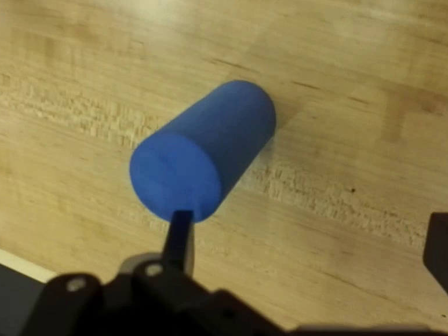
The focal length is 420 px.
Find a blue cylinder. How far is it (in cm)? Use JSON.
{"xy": [192, 159], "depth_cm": 14.6}
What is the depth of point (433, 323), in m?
0.226
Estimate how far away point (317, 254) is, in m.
0.234
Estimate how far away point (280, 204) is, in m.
0.229
